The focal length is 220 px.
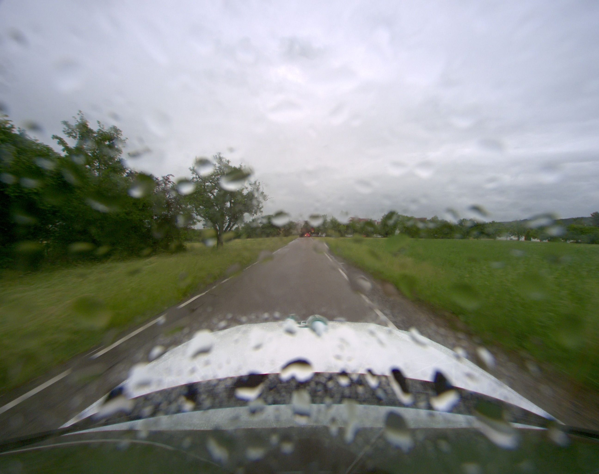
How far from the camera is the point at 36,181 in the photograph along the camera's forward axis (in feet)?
26.6

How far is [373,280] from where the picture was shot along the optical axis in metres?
7.36

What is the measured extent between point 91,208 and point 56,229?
1.71 meters

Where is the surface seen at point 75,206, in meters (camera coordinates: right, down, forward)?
(-11.64, -1.48, 11.44)

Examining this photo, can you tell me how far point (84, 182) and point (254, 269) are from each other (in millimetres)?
8777

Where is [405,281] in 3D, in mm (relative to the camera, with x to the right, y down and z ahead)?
(2672, 1191, 5886)

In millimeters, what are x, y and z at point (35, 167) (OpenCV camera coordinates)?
(-8914, -2239, 7433)

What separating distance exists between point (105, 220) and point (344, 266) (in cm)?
1373

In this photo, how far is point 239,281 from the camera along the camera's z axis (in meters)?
7.43

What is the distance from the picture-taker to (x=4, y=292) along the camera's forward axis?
6.02 metres

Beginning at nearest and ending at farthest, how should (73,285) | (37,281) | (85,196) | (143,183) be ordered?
(73,285)
(37,281)
(85,196)
(143,183)

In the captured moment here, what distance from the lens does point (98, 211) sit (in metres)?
12.1

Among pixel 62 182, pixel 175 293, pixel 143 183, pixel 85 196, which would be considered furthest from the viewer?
pixel 143 183

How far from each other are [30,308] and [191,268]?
3.16 meters

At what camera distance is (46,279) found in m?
7.74

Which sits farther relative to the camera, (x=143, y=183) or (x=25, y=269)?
(x=143, y=183)

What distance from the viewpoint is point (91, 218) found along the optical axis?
1160 centimetres

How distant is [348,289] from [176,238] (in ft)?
58.1

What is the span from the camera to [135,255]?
16.0 m

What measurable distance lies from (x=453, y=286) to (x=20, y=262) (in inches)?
656

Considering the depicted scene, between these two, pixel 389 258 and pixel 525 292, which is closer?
pixel 525 292

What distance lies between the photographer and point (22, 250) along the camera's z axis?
966 centimetres
